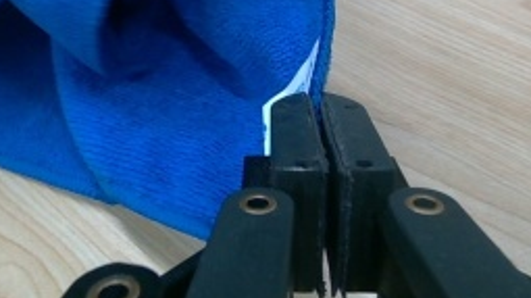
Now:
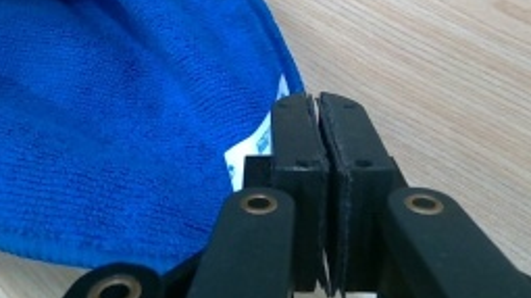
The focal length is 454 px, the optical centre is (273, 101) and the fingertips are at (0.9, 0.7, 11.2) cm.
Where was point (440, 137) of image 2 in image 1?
[478, 116]
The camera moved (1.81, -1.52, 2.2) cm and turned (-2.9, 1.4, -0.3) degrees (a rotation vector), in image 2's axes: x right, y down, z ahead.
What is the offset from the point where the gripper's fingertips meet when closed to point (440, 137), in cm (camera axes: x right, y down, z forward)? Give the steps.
Same point in image 1: (478, 116)
Lens distortion: small
Corrected for the turn = (478, 116) rotated by (2.9, -1.4, 0.3) degrees = (465, 94)
Parallax in y = 94 - 137 = -43 px
Pixels from centre = 94 - 101 = -7 px
Depth = (focal length * move down - pixels from centre * move ahead) / parallax = (454 * (-1.52) - (-7) * 2.2) / (-43) = (-690.08 - (-15.4)) / (-43) = -674.68 / (-43) = 15.7 cm
Right of the camera = (x - centre x) * depth / focal length = (440 - 273) * 15.7 / 454 = 5.8 cm
Down from the camera = (y - centre y) * depth / focal length = (137 - 101) * 15.7 / 454 = 1.2 cm
Offset = (right, down, depth) - fingertips = (5.8, 1.2, 15.7) - (0.9, 0.7, 11.2) = (4.9, 0.5, 4.5) cm
Between the fingers? no
